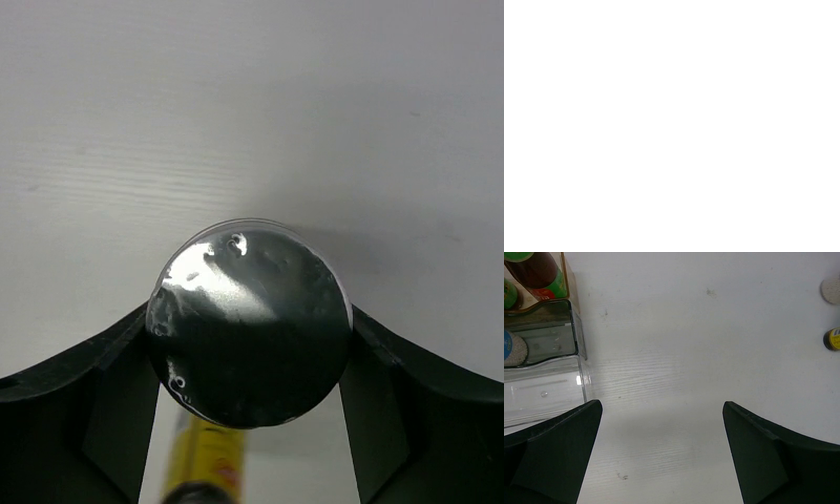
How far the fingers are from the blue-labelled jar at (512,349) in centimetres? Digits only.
26.6
